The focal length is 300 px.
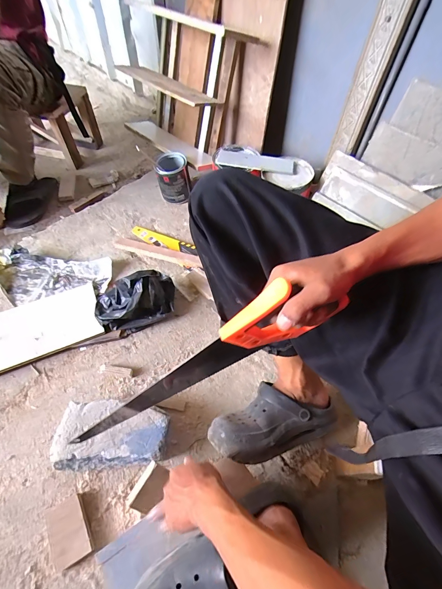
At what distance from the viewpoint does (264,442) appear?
0.540 m

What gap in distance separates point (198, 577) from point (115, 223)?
907 millimetres

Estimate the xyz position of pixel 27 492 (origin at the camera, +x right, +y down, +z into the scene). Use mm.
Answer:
(-372, 382, 582)

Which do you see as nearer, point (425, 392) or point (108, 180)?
point (425, 392)

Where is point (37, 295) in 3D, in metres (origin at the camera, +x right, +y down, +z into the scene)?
(-0.501, 0.002, 0.826)

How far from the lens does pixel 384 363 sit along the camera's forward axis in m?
0.392

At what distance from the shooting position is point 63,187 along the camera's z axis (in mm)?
1134

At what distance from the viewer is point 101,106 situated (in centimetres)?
157.6

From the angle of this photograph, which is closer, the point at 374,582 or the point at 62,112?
the point at 374,582

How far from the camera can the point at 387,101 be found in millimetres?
771

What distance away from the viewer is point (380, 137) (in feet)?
2.604

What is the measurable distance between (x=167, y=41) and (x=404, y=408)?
54.97 inches

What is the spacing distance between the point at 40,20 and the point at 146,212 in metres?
0.629

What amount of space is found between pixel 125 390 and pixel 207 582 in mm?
389

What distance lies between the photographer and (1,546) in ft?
1.768

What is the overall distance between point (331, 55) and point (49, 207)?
1000mm

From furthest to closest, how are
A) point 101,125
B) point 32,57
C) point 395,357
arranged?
1. point 101,125
2. point 32,57
3. point 395,357

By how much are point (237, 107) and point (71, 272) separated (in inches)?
30.17

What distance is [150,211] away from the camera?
1035mm

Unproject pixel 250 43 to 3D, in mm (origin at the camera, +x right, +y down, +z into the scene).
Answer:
(84, -714, 861)

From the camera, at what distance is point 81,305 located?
805mm

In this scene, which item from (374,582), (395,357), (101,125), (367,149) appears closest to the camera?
(395,357)

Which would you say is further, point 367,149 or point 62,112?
point 62,112
